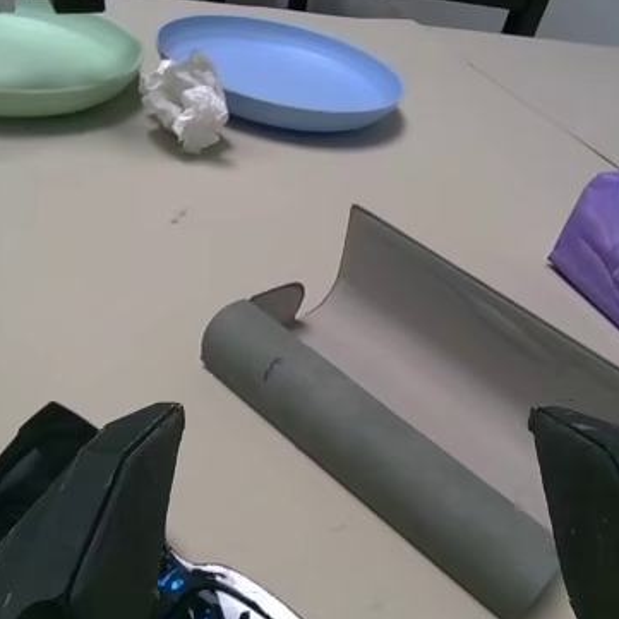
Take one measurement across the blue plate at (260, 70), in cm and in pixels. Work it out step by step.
True size ≈ 17.9 cm
Endpoints: (160, 48), (396, 101)
Apparent size = √((396 - 160)² + (101 - 48)²) = 242 px
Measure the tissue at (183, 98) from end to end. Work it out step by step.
True size ≈ 5.5 cm
Endpoints: (170, 60), (200, 149)
Apparent size = √((200 - 170)² + (149 - 60)²) = 94 px
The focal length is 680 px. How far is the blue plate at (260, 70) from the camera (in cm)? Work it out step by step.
Depth = focal length × true size / apparent size = 680 × 17.9 / 242 = 50.3 cm
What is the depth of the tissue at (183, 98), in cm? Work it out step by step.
Depth = focal length × true size / apparent size = 680 × 5.5 / 94 = 39.8 cm
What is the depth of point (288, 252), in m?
0.35
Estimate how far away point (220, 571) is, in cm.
20.3
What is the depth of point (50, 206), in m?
0.33
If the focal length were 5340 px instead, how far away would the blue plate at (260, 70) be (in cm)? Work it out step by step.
Depth = focal length × true size / apparent size = 5340 × 17.9 / 242 = 395.0 cm
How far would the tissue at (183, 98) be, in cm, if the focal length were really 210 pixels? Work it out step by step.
Depth = focal length × true size / apparent size = 210 × 5.5 / 94 = 12.3 cm
